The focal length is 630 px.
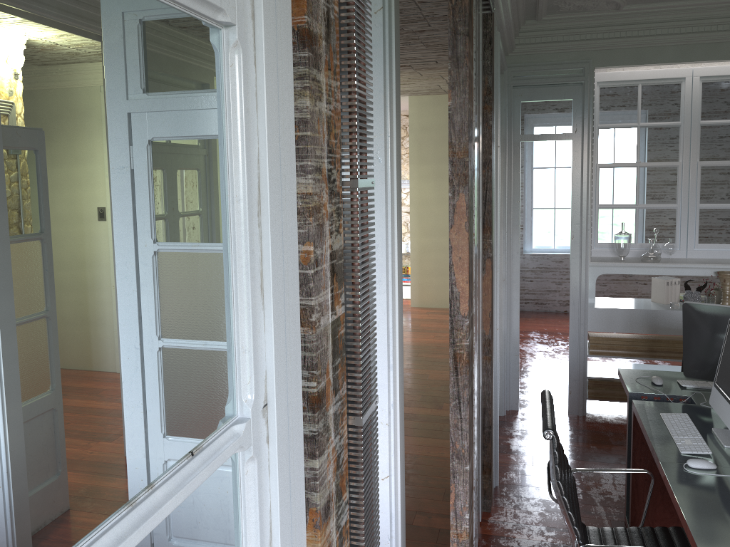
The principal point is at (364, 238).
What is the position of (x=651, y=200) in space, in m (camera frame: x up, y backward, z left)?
(0.30, -4.98, -2.26)

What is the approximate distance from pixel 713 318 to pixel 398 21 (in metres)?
2.16

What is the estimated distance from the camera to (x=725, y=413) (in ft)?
8.92

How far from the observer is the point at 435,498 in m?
3.71

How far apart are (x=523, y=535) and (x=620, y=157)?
9.93ft

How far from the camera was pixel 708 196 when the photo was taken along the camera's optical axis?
4876 millimetres

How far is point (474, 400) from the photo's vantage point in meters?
2.95

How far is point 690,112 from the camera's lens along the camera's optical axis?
4821mm

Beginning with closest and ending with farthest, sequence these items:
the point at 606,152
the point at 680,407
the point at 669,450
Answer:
the point at 669,450 < the point at 680,407 < the point at 606,152

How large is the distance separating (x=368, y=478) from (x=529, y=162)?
7.93m

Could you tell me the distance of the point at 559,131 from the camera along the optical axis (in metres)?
4.81

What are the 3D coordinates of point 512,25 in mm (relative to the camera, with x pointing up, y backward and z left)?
(1344, -3993, -936)

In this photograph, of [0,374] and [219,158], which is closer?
[0,374]

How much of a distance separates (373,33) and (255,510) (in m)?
2.00

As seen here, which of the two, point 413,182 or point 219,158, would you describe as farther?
point 413,182

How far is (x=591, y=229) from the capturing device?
478 cm

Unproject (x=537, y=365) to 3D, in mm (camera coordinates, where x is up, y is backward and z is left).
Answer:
(-1256, -6211, -1694)

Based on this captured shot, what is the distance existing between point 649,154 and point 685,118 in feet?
1.18

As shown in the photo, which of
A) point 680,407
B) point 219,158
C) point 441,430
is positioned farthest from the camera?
point 441,430

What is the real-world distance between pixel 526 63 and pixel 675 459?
314cm

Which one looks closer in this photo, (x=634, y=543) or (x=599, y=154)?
(x=634, y=543)

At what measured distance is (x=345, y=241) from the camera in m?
1.03

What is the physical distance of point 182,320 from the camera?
0.62 meters
